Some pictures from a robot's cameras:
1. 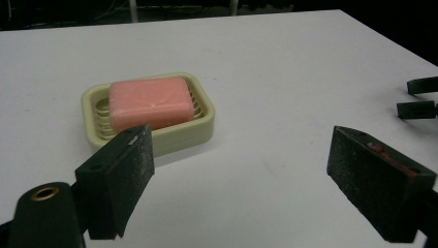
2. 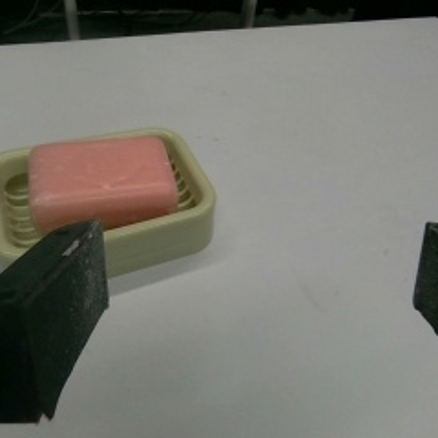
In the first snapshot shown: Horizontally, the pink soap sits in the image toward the left.
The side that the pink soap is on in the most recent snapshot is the left.
